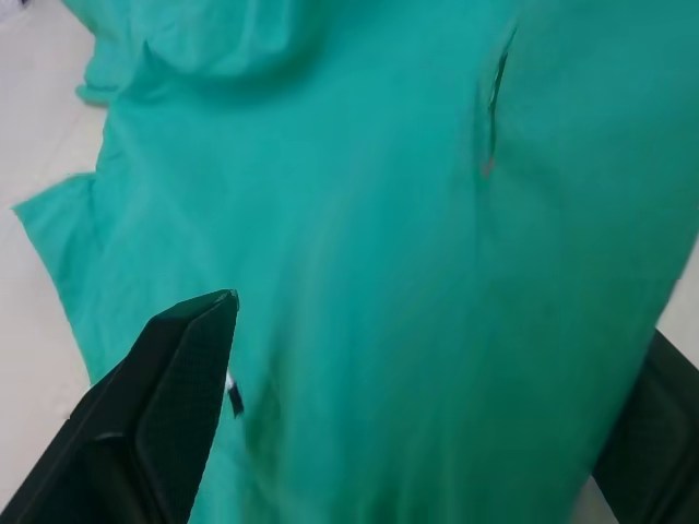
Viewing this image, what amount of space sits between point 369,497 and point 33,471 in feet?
0.203

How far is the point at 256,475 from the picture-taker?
106 millimetres

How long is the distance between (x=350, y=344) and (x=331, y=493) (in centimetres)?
3.4

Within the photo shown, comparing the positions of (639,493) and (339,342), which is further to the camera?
(339,342)

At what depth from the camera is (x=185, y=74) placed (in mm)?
202

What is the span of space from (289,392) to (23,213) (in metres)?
0.222

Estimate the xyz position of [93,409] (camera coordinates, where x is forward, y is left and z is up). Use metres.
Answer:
(0.060, 0.036, -0.021)

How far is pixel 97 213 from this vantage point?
216 millimetres

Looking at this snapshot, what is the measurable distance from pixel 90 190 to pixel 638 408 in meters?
0.249

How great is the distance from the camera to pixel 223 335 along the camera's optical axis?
91 millimetres

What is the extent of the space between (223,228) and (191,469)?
0.357ft

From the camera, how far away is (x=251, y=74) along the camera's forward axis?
0.601 ft

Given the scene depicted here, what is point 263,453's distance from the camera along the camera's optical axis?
0.107 meters

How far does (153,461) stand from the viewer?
6.1cm

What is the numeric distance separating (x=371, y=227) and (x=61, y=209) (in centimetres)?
18.8

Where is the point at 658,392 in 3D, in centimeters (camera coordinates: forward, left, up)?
(6.2, -4.5, -1.9)

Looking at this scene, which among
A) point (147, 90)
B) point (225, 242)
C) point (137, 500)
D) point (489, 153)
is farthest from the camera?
point (147, 90)

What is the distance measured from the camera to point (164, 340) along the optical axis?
0.071 m

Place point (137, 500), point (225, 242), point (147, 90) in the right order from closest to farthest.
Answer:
1. point (137, 500)
2. point (225, 242)
3. point (147, 90)

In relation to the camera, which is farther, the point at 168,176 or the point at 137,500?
the point at 168,176

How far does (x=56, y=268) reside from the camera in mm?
206

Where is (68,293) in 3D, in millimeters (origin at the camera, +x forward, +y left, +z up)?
(200, 132, -14)

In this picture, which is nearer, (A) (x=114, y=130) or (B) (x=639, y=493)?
(B) (x=639, y=493)
